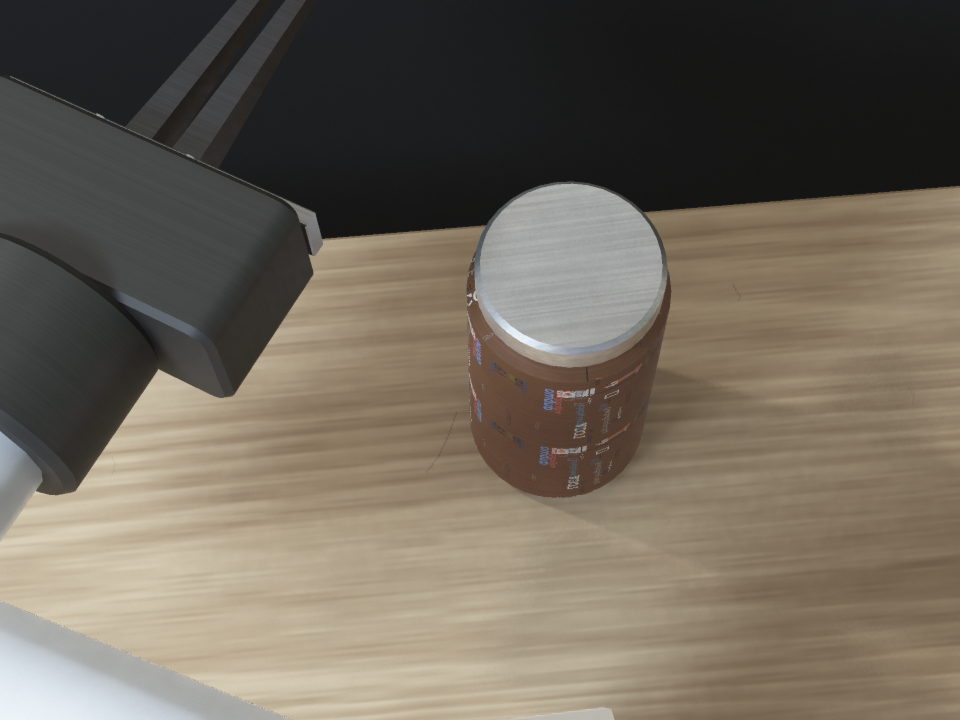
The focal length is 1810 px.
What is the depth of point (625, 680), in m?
0.738
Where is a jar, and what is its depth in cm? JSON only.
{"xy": [564, 336], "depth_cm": 63.1}
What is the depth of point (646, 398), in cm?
71.2
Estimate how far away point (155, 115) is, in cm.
58.5
